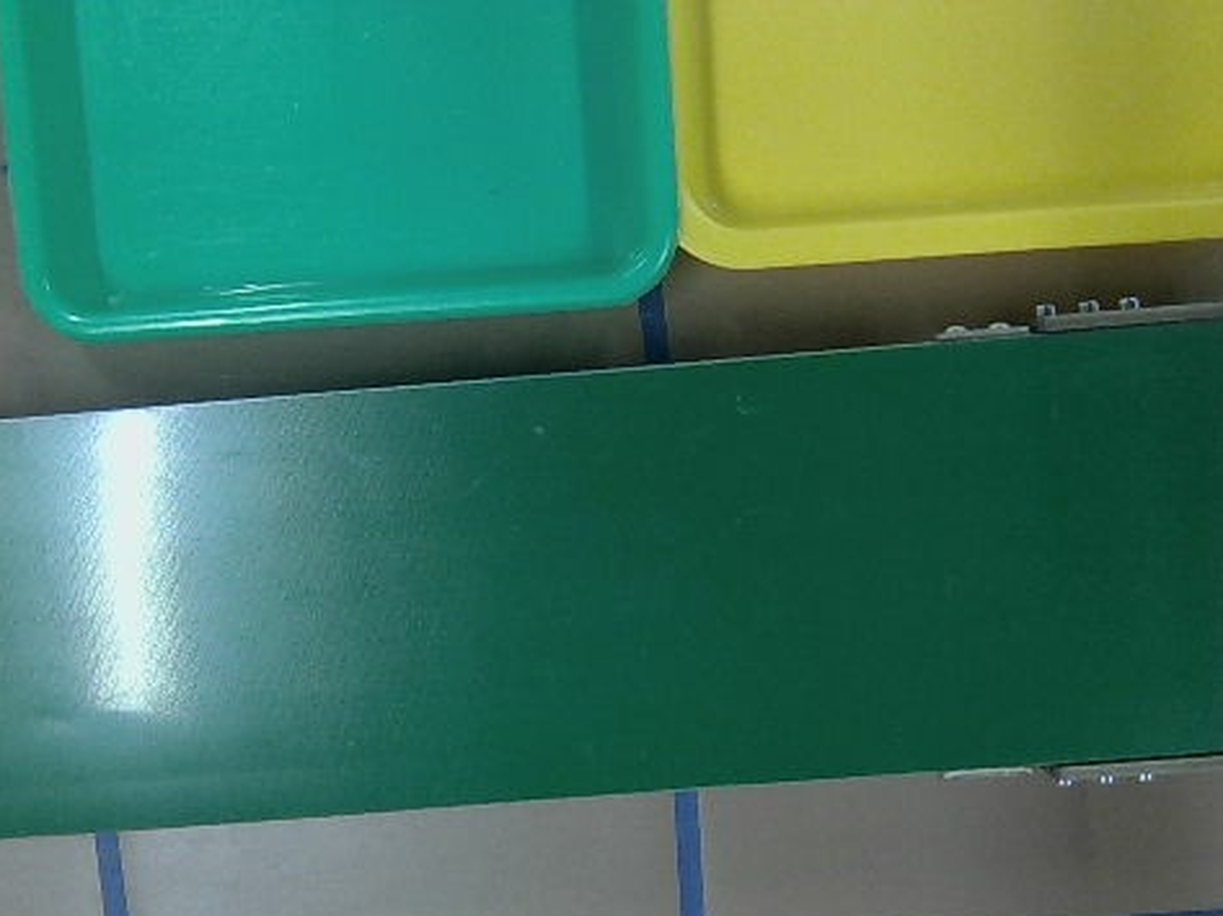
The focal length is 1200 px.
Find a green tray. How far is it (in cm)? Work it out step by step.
Location: (231, 166)
Endpoints: (11, 169), (673, 169)
Span in the image = 673 - 11 = 662 px
True span ≈ 25.0 cm
Depth = focal length * true span / span in the image = 1200 * 25.0 / 662 = 45.3 cm
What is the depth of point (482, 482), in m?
0.42
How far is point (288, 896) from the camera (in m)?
0.51
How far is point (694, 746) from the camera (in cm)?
42.8
